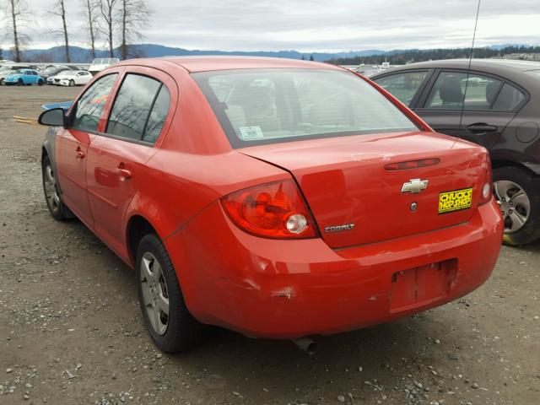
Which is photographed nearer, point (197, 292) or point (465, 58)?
point (197, 292)

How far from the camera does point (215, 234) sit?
2.22m

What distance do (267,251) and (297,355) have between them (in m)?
1.03

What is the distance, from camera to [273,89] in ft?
9.73

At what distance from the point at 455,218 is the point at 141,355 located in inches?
72.7

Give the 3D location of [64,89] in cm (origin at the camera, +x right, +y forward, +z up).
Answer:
(-1551, 3866, 850)

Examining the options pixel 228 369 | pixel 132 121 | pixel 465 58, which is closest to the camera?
pixel 228 369

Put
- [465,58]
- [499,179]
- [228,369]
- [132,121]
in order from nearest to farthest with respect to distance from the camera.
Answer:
[228,369], [132,121], [499,179], [465,58]

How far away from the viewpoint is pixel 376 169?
2.27 meters

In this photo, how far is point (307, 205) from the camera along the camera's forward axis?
7.14ft

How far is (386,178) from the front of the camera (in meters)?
2.28

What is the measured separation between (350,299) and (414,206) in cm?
54

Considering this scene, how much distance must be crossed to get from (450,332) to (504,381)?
535 mm

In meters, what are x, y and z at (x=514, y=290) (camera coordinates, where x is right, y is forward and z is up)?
(1.80, 3.77, -0.65)

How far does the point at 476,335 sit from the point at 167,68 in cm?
247

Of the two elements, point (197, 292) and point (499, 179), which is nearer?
point (197, 292)

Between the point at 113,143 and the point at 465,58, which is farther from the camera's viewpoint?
the point at 465,58

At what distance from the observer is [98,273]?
4.00 m

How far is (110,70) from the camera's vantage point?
397 cm

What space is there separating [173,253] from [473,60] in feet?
13.6

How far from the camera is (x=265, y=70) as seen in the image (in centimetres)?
312

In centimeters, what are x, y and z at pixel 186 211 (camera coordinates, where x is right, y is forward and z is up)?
(-39, 241, -4)

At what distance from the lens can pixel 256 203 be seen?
7.11ft
